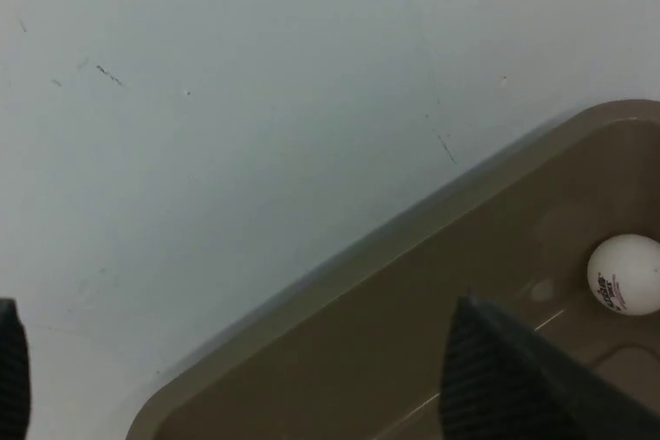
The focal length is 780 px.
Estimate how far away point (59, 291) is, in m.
0.34
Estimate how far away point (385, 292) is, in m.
0.37
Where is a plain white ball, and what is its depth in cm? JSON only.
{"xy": [633, 269], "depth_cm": 38.0}
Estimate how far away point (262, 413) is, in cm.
36.5
